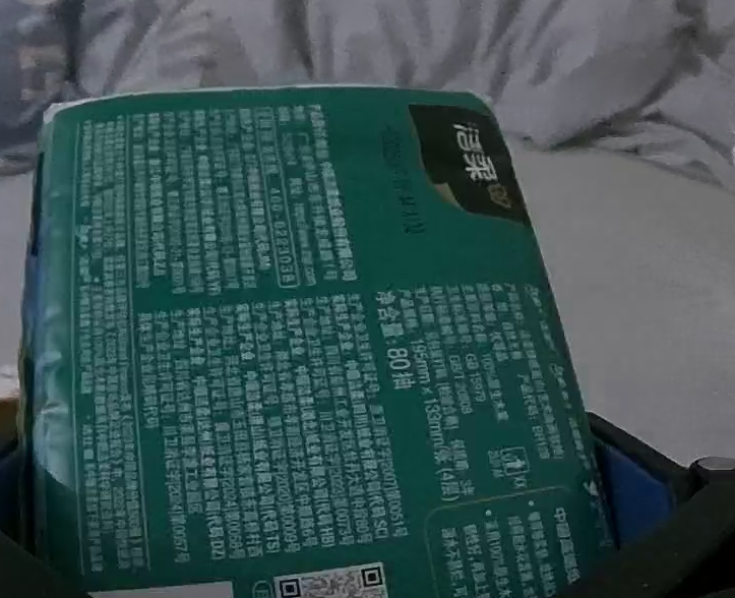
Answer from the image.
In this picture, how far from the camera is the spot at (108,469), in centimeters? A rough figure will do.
around 10 cm

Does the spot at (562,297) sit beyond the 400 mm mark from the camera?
yes

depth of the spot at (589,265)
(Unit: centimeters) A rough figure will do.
around 68 cm

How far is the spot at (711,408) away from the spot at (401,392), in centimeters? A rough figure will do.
around 49 cm

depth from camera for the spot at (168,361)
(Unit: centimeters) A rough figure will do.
around 10 cm

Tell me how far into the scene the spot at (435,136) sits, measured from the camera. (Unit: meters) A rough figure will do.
around 0.13 m

